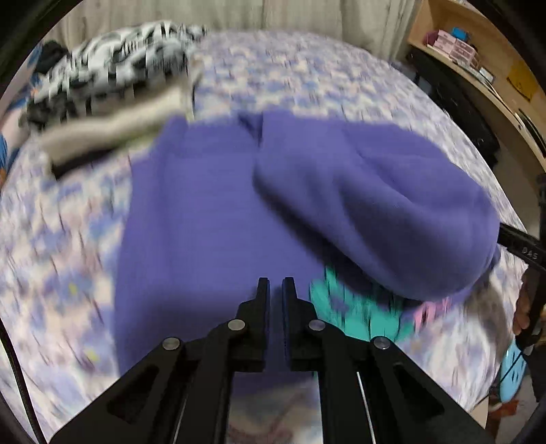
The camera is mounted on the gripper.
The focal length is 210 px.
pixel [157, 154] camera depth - 17.7 centimeters
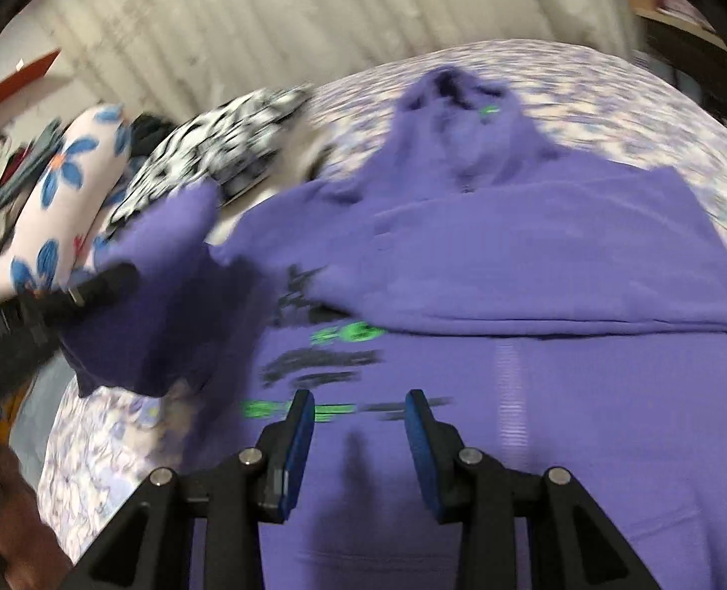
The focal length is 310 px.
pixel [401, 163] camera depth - 32.5 centimeters
